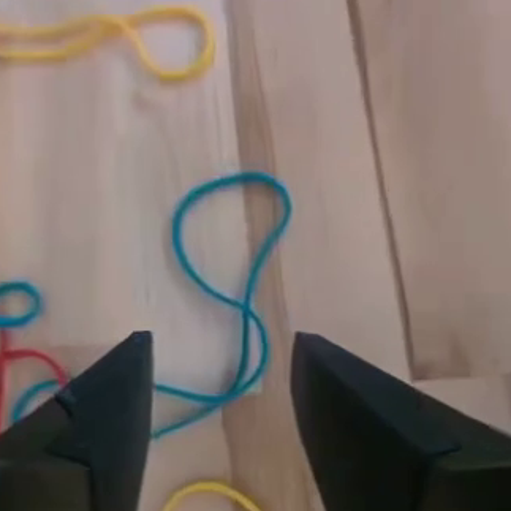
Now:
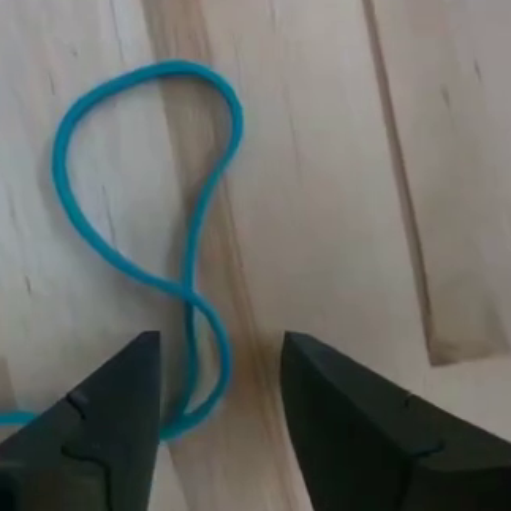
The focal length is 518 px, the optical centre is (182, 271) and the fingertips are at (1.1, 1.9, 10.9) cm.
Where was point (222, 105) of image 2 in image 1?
[279, 199]
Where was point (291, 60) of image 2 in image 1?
[322, 177]
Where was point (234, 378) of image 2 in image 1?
[270, 364]
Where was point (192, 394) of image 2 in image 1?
[242, 372]
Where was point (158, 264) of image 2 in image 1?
[229, 289]
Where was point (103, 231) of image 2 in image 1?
[197, 265]
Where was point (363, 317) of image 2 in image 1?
[362, 338]
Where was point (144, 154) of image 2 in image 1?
[229, 222]
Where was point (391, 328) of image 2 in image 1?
[383, 349]
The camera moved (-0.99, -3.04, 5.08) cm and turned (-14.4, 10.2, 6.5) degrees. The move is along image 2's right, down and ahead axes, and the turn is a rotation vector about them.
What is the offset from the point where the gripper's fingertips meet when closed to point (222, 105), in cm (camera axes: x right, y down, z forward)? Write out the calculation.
In image 1: (279, 199)
Lens distortion: small
Corrected for the turn = (279, 199) rotated by (14.4, -10.2, -6.5) degrees = (172, 55)
Shift in x = 172 - 222 = -50 px
Pixels from centre = 172 - 182 = -10 px
Depth = (focal length × move right - pixels from centre × move ahead) / shift = (518 × (-0.99) - (-10) × 5.08) / (-50) = (-512.82 - (-50.8)) / (-50) = -462.02 / (-50) = 9.2 cm
Right of the camera = (x - centre x) × depth / focal length = (222 - 182) × 9.2 / 518 = 0.7 cm
Down from the camera = (y - centre y) × depth / focal length = (105 - 271) × 9.2 / 518 = -2.9 cm
Offset = (right, down, depth) - fingertips = (0.7, -2.9, 9.2) - (1.1, 1.9, 10.9) = (-0.4, -4.8, -1.7) cm
Between the fingers? no
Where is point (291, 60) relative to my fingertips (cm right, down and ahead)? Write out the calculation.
In image 1: (322, 177)
Lens distortion: small
Corrected for the turn = (322, 177) rotated by (14.4, -10.2, -6.5) degrees = (214, 27)
Shift in x = 214 - 291 = -77 px
Pixels from centre = 214 - 182 = 32 px
Depth = (focal length × move right - pixels from centre × move ahead) / shift = (518 × (-0.99) - 32 × 5.08) / (-77) = (-512.82 - 162.56) / (-77) = -675.38 / (-77) = 8.8 cm
Right of the camera = (x - centre x) × depth / focal length = (291 - 182) × 8.8 / 518 = 1.9 cm
Down from the camera = (y - centre y) × depth / focal length = (60 - 271) × 8.8 / 518 = -3.6 cm
Offset = (right, down, depth) - fingertips = (1.9, -3.6, 8.8) - (1.1, 1.9, 10.9) = (0.8, -5.5, -2.1) cm
Between the fingers? no
